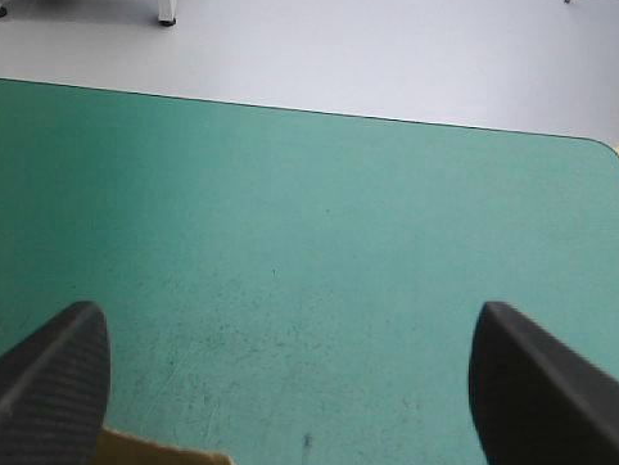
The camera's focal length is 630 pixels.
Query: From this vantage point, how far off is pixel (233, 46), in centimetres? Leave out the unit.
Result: 176.9
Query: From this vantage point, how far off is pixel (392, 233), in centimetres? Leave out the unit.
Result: 60.3
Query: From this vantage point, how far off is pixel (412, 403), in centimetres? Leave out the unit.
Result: 50.6
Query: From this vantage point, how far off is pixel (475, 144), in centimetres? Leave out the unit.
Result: 68.4
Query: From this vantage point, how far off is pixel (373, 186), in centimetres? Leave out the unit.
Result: 63.4
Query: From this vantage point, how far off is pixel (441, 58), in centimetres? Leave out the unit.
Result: 183.4
